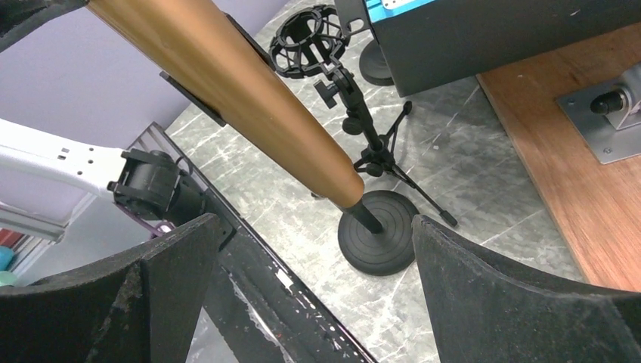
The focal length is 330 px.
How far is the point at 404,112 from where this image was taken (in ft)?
1.561

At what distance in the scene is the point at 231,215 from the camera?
0.531 metres

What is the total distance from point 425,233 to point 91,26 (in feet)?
2.302

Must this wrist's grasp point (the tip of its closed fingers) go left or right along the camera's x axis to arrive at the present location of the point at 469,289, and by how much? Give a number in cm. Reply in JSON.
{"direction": "right", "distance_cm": 4.5}

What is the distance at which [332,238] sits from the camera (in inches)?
17.63

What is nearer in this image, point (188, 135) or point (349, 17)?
point (349, 17)

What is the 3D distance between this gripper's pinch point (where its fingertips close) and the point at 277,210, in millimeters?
362

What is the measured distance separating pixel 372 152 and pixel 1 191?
2.286 ft

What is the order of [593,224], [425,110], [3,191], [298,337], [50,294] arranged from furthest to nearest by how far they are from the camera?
[3,191]
[425,110]
[298,337]
[593,224]
[50,294]

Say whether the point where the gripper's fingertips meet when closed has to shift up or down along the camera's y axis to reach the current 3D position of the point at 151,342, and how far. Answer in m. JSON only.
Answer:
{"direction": "down", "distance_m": 0.028}

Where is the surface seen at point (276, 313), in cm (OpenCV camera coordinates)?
(-6.6, 17.5, 42.9)

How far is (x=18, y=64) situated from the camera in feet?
1.765

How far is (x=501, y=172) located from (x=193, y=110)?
0.605 meters

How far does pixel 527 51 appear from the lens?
1.292 ft

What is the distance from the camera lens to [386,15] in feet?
0.707

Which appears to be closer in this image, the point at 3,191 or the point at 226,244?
the point at 226,244

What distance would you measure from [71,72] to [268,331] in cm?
57.6

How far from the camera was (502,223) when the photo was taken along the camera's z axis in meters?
0.374

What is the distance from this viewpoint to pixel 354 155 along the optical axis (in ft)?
1.617

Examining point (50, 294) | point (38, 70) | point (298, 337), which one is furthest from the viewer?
point (38, 70)

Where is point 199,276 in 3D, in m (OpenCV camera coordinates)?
(-0.049, 0.037, 0.127)

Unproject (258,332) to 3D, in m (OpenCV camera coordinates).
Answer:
(-0.088, 0.197, 0.423)

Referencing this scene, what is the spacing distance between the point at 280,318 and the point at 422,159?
0.282m

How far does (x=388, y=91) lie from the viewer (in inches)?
20.55

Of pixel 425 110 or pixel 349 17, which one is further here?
pixel 425 110

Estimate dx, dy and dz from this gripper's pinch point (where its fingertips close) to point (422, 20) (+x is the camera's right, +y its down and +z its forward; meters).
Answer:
(0.074, -0.132, 0.082)

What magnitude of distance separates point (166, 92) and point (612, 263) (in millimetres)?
797
